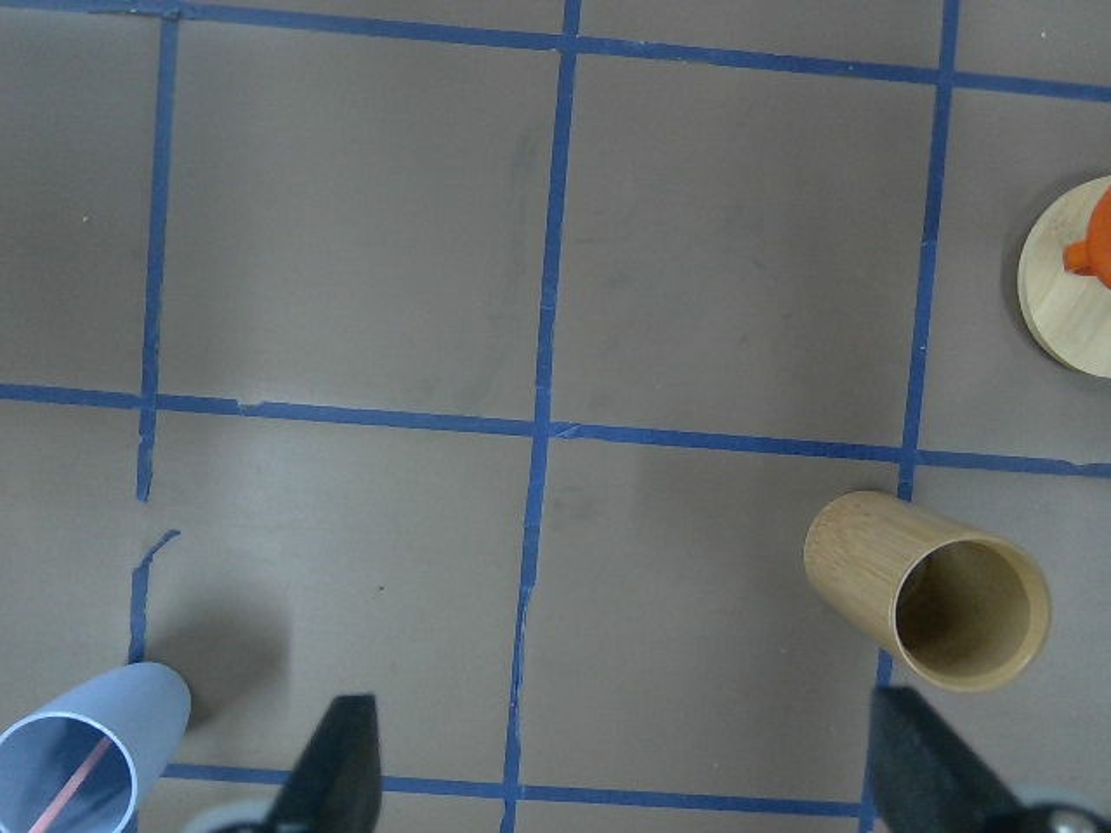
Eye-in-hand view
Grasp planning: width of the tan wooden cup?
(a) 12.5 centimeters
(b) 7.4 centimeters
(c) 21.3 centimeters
b

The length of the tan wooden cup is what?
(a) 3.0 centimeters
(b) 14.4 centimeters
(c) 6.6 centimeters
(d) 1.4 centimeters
b

